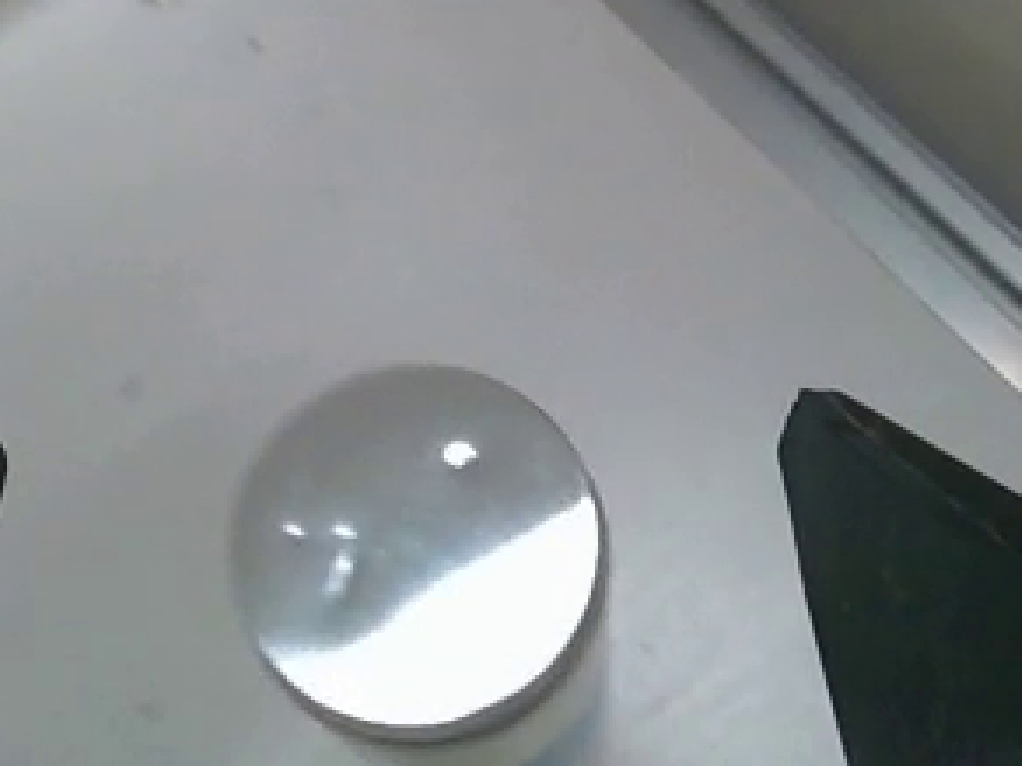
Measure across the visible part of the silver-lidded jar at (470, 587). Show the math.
Physical span ≈ 5.7 cm
Edges: (236, 587), (603, 587)
Span in pixels = 603 − 236 = 367 px
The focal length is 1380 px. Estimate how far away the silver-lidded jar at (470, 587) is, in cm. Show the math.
Depth = focal length × physical span ÷ span in pixels = 1380 × 5.7 ÷ 367 = 21.4 cm
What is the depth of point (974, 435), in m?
0.370
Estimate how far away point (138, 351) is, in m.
0.415
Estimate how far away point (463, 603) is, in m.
0.211
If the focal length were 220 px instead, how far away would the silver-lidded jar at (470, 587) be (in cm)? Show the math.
Depth = focal length × physical span ÷ span in pixels = 220 × 5.7 ÷ 367 = 3.4 cm
